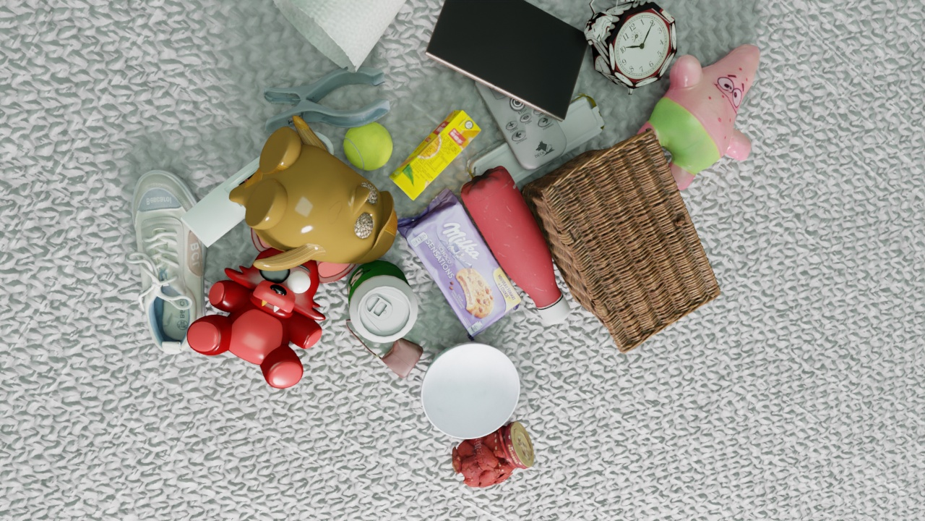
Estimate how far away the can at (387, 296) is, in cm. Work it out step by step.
Edges: (382, 260), (382, 343)
True size parallel to the image plane ≈ 11.2 cm
Apparent size = 343 − 260 = 83 px
Focal length ≈ 660 px
Depth = focal length × true size / apparent size = 660 × 11.2 / 83 = 89.1 cm
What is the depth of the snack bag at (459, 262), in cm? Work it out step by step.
Edges: (425, 208), (500, 318)
True size parallel to the image plane ≈ 19.1 cm
Apparent size = √((500 − 425)² + (318 − 208)²) = 133 px
Depth = focal length × true size / apparent size = 660 × 19.1 / 133 = 94.8 cm
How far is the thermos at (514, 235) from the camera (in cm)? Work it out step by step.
Edges: (479, 175), (562, 322)
True size parallel to the image plane ≈ 23.6 cm
Apparent size = √((562 − 479)² + (322 − 175)²) = 169 px
Depth = focal length × true size / apparent size = 660 × 23.6 / 169 = 92.2 cm
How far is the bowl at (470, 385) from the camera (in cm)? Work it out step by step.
Edges: (421, 391), (520, 391)
True size parallel to the image plane ≈ 14.7 cm
Apparent size = 520 − 421 = 99 px
Depth = focal length × true size / apparent size = 660 × 14.7 / 99 = 98.0 cm
